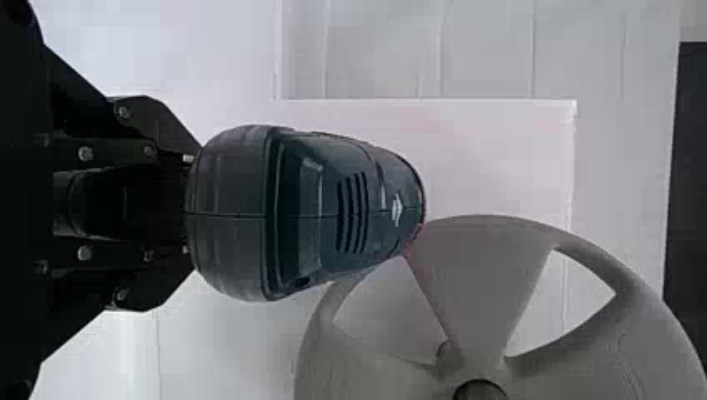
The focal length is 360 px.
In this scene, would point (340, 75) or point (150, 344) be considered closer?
point (150, 344)

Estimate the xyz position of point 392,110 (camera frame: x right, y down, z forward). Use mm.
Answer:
(37, -85, 334)

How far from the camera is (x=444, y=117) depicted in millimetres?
333

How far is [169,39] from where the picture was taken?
478mm

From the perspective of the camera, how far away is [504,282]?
24.0 centimetres

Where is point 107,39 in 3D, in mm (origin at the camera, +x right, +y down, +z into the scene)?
(-281, -188, 409)

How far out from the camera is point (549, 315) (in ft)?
1.12

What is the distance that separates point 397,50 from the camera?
892 millimetres

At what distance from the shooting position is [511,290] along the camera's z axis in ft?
0.79

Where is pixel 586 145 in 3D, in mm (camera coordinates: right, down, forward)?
(589, -143, 901)

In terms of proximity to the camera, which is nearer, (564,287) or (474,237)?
(474,237)

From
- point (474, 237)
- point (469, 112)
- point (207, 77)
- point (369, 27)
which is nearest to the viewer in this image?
point (474, 237)

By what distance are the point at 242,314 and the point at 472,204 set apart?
245mm

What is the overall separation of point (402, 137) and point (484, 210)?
103 mm

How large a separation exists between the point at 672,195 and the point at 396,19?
86.5 centimetres

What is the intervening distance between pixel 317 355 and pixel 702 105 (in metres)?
1.23

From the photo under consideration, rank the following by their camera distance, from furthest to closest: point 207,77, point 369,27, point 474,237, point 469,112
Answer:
point 369,27 → point 207,77 → point 469,112 → point 474,237

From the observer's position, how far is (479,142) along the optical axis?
1.097 feet

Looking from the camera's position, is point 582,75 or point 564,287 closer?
point 564,287

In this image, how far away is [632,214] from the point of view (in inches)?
36.00

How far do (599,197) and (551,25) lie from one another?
1.470ft

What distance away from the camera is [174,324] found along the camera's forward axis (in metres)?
0.35

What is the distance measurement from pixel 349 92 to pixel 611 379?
2.593ft
